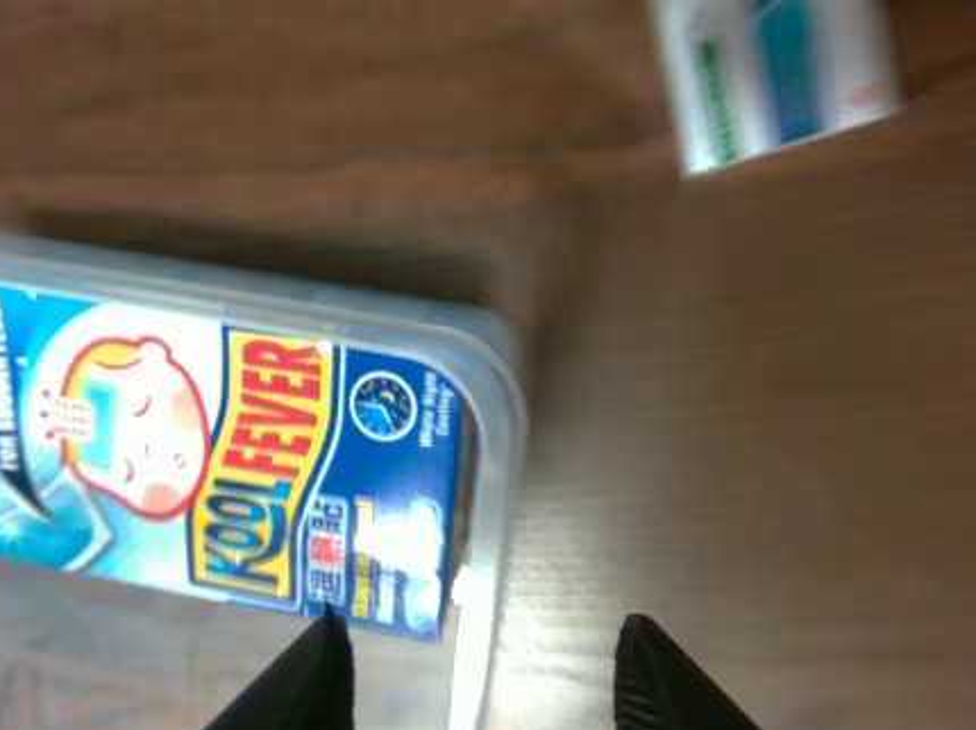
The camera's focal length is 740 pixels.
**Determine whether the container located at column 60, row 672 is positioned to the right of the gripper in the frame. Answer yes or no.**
No

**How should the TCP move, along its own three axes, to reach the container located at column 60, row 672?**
18.6 cm left / 16.7 cm down / 16.8 cm forward

